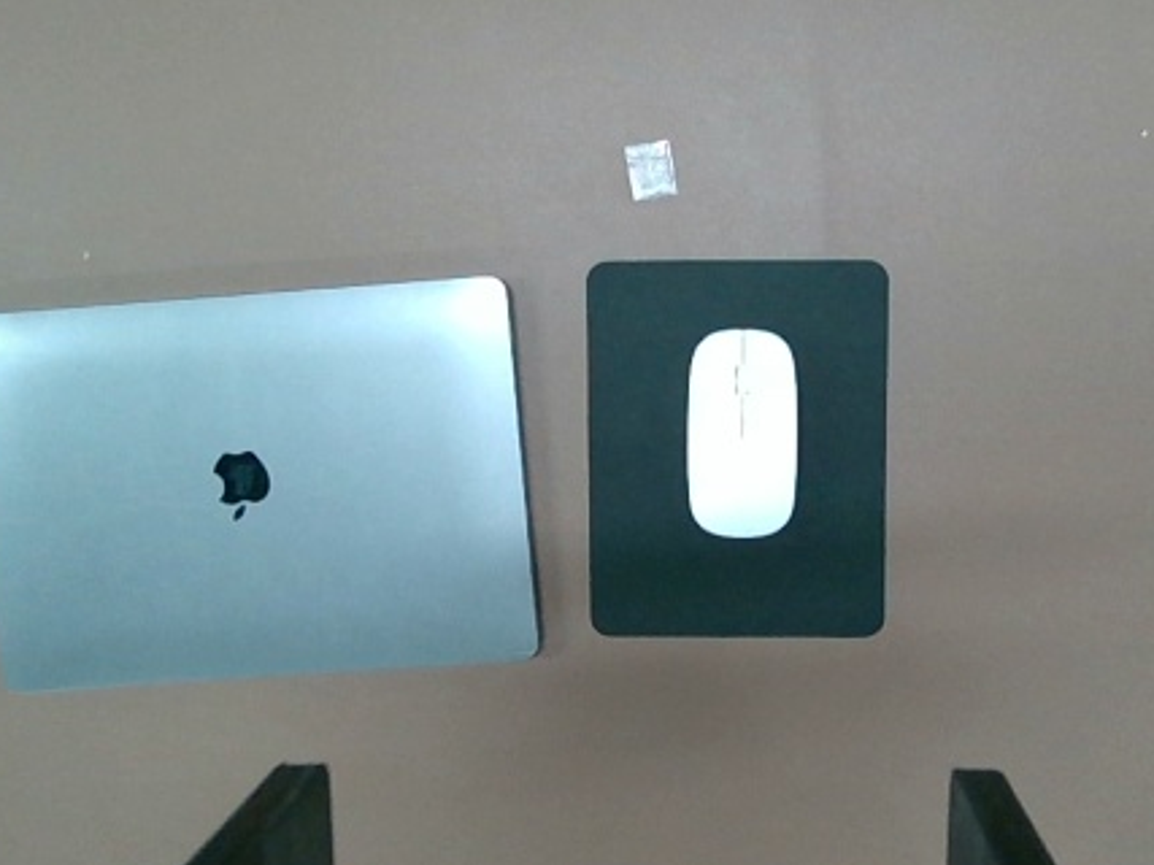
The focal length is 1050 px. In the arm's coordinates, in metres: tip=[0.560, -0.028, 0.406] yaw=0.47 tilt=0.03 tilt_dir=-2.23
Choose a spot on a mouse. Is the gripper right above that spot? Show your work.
Mouse: pixel (744, 366)
Where the gripper would land: (712, 437)
Gap right in the image ≈ 0.018 m
Gap up in the image ≈ 0.038 m
Image right, in the arm's axes = (cos(yaw), sin(yaw)) = (cos(0.47), sin(0.47)) = (0.892, 0.453)
Image up, in the arm's axes = (-sin(yaw), cos(yaw)) = (-0.453, 0.892)
Move = gap right × image right + gap up × image up = 0.018 × (0.892, 0.453) + 0.038 × (-0.453, 0.892) = (-0.001, 0.042) m
Goal = tip + move = (0.560, -0.028) + (-0.001, 0.042) = (0.559, 0.014) m
Length of the move = √((-0.001)² + 0.042²) = 0.042 m
Lined up (within 0.02 m)? 0.042 ≥ 0.02, so no
